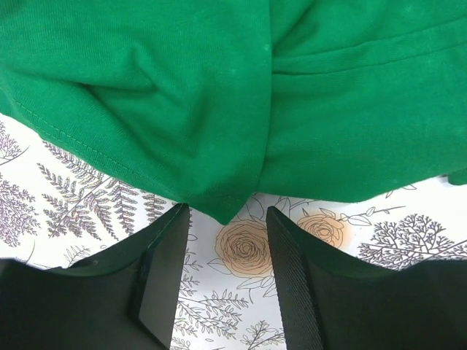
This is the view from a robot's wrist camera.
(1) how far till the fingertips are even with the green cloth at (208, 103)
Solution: 1.8 centimetres
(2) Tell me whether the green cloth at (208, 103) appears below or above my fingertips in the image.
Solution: Above
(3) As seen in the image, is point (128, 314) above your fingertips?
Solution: No
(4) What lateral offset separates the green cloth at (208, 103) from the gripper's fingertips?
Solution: Left by 0.7 centimetres
